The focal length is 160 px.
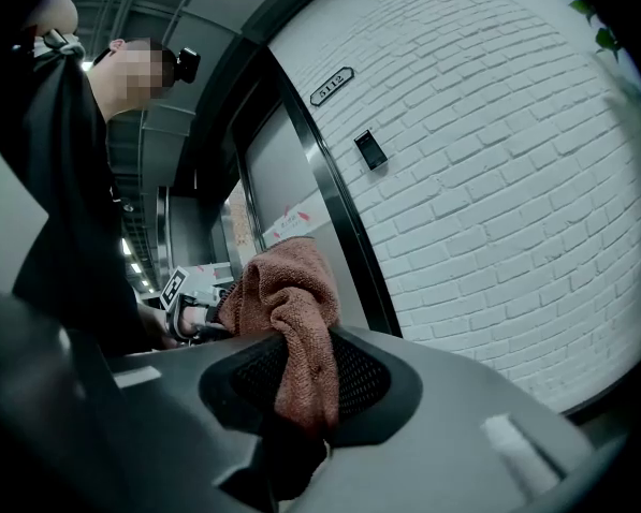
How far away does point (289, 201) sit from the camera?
1.08 metres

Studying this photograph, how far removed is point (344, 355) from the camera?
0.296 ft

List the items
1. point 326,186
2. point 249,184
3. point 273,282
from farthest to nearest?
point 249,184 > point 326,186 > point 273,282

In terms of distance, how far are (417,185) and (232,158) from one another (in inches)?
80.54

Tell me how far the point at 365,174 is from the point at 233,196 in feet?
7.62

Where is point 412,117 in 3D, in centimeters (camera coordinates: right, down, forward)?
(32.7, -47.9, 41.1)

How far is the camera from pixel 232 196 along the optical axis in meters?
2.21

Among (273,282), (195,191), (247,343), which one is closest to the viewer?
(247,343)

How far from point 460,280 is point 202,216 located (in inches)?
99.51

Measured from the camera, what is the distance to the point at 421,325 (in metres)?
0.49

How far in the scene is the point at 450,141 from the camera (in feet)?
1.19

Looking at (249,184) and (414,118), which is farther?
(249,184)

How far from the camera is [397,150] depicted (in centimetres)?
46.8

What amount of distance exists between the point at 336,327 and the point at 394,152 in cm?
60.5

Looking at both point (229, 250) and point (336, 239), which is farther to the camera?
point (229, 250)

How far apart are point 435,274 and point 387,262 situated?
0.16 meters

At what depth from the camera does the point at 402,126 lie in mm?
440

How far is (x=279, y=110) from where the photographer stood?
1.06 metres

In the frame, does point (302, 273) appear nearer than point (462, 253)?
Yes

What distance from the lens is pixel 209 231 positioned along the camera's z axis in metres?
1.86

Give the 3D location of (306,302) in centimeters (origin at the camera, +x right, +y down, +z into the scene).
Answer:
(-0.9, 2.9, 10.2)

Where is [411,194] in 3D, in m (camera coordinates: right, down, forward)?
(0.298, -0.198, 0.468)

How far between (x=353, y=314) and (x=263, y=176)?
1277 millimetres
